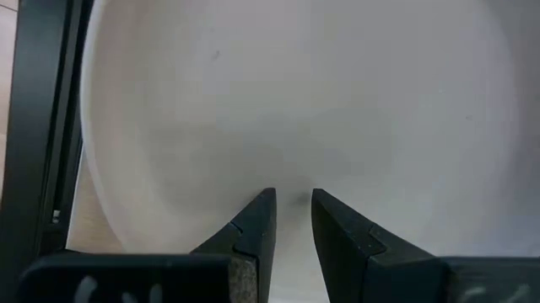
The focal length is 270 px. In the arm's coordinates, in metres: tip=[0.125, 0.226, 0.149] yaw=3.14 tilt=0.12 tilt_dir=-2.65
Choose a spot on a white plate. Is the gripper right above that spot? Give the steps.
White plate: at (360, 98)
Spot straight below the gripper: (290, 185)
Error right in the picture ≈ 0.030 m
Error up in the picture ≈ 0.039 m
Picture right, in the arm's axes = (cos(yaw), sin(yaw)) = (cos(3.14), sin(3.14)) = (-1.000, 0.002)
Picture up, in the arm's axes = (-sin(yaw), cos(yaw)) = (-0.002, -1.000)
Move = error right × picture right + error up × picture up = 0.030 × (-1.000, 0.002) + 0.039 × (-0.002, -1.000) = (-0.030, -0.039) m
Goal = tip + move = (0.125, 0.226) + (-0.030, -0.039) = (0.095, 0.187) m
Length of the move = √((-0.030)² + (-0.039)²) = 0.049 m
Lined up (within 0.02 m)? 0.049 ≥ 0.02, so no
